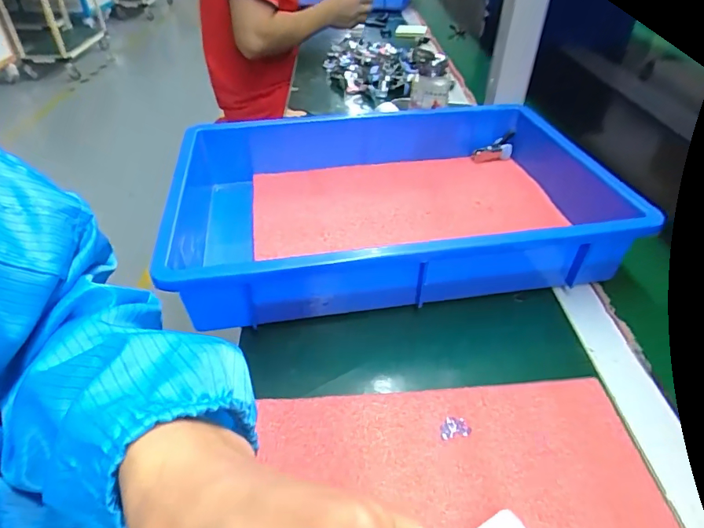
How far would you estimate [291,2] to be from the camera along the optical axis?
108.6cm

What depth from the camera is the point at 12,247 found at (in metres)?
0.25

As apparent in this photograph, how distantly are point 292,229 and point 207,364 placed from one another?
0.32m

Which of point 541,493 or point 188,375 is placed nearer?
point 188,375

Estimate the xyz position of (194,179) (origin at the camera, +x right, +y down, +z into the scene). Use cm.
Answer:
(-20.2, -10.8, 59.6)

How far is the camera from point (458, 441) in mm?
326

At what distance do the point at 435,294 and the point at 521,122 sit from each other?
1.008ft

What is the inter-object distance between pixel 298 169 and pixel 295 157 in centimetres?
2.3

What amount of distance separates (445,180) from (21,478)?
0.50m

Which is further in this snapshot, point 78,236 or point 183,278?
point 183,278

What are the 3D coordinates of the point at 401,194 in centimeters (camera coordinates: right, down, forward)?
(5.9, -8.3, 55.5)

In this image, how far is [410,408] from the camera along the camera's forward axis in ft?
1.13

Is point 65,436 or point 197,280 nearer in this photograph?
point 65,436

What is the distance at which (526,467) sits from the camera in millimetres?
311

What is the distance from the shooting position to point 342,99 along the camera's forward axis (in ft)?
2.84

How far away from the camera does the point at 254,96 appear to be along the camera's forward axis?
1.14 metres

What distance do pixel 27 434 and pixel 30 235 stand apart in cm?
10.6

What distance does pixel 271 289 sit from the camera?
0.38 m

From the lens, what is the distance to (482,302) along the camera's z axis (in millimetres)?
445

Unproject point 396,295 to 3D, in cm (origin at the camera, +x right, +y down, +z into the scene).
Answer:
(4.0, 2.8, 41.7)

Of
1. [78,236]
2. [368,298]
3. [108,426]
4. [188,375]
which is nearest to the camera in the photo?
[108,426]

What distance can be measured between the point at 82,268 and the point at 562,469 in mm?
335

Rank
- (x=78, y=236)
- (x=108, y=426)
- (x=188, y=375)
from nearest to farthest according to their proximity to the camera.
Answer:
1. (x=108, y=426)
2. (x=188, y=375)
3. (x=78, y=236)
